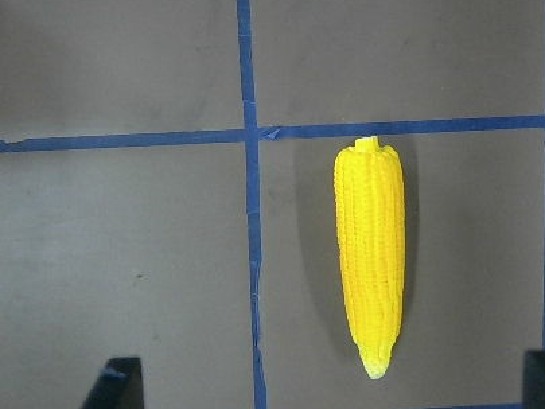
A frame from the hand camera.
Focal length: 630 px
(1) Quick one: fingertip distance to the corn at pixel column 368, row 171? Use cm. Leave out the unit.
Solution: 29.5
